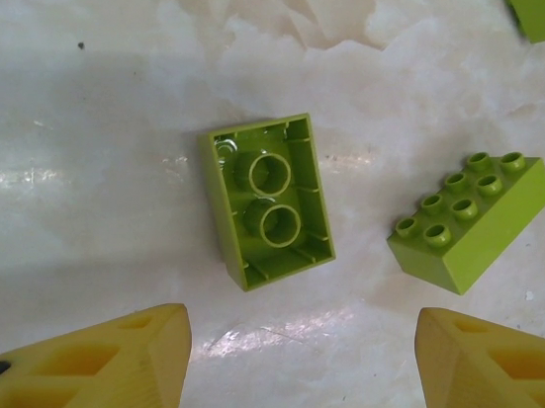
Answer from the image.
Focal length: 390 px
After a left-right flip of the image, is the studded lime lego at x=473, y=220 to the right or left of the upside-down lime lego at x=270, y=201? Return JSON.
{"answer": "left"}
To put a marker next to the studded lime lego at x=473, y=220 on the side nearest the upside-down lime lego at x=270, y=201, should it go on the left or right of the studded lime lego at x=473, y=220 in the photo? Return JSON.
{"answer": "left"}
